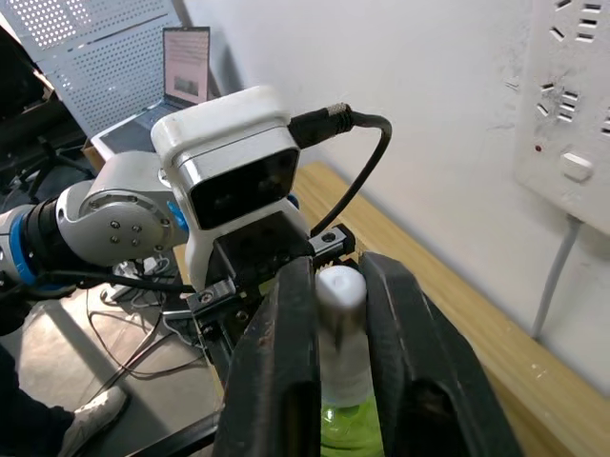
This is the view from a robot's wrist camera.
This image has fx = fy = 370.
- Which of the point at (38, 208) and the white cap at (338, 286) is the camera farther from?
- the point at (38, 208)
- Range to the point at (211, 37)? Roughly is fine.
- approximately 89 cm
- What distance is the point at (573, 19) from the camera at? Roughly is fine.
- approximately 17 cm
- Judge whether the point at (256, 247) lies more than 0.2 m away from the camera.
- no
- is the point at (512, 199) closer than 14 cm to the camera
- no
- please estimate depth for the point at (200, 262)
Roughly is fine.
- approximately 18 cm
